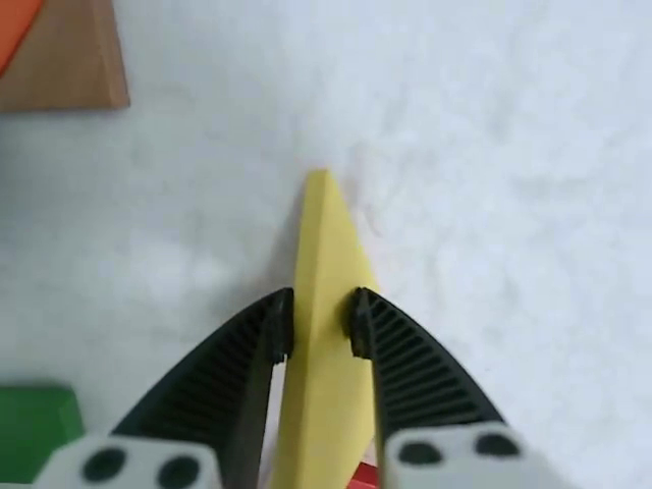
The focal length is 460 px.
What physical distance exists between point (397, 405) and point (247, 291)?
5.2 cm

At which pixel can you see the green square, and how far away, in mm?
[36, 428], 138 mm

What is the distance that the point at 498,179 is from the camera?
0.103 metres

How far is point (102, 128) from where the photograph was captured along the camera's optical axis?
0.103 metres

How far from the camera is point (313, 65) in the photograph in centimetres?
9.4

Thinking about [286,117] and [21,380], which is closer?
[286,117]

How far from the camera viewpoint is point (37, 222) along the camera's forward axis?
0.372 ft

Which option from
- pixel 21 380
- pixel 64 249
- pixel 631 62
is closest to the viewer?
pixel 631 62

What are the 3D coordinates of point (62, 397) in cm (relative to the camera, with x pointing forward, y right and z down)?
(13.7, -8.2, 4.6)

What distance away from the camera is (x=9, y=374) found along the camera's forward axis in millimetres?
136

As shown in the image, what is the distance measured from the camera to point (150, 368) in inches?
5.30

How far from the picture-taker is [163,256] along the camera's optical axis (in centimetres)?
11.8

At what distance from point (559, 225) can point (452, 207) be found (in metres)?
0.025

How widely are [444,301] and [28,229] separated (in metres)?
0.106

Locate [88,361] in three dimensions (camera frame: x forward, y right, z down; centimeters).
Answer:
(13.4, -7.3, 3.4)

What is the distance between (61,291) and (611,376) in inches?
5.94

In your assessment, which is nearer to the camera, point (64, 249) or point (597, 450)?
point (64, 249)

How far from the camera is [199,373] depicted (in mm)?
95
